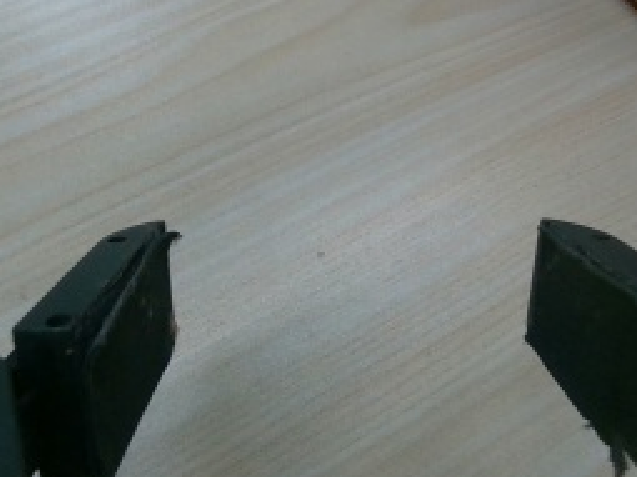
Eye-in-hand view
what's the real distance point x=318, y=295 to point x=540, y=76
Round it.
approx. 10 cm

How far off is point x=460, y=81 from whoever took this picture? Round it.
approx. 17 cm

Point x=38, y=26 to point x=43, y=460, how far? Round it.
approx. 15 cm

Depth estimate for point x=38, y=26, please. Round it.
approx. 17 cm

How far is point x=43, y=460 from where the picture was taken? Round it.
approx. 7 cm

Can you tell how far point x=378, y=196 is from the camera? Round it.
approx. 15 cm

